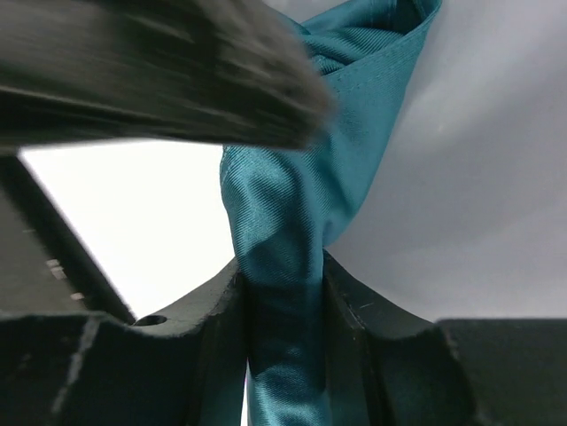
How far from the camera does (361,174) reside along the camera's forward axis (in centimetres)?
12.0

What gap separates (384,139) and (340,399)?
8.3 centimetres

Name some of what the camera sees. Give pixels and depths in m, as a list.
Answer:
- napkin [354, 80]: 0.102 m

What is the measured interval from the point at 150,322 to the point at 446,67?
0.367ft

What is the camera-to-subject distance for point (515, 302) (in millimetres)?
121

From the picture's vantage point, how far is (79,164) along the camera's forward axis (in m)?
0.205

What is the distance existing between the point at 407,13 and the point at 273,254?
0.290 ft

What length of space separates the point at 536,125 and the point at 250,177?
0.088 metres

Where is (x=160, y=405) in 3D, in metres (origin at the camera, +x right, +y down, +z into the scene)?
(-0.019, 0.028, 0.050)

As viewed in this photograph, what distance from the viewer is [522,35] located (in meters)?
0.099

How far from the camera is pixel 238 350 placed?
0.098 meters

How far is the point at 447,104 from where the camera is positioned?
4.44 inches

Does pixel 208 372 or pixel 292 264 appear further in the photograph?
pixel 292 264

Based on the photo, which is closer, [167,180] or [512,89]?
[512,89]

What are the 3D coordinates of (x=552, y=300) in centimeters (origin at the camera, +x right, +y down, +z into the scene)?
(9.0, 2.9, 11.6)

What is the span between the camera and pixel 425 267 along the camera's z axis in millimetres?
132

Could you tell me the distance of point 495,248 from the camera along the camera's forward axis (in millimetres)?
119

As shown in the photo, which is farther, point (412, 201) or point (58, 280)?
point (58, 280)
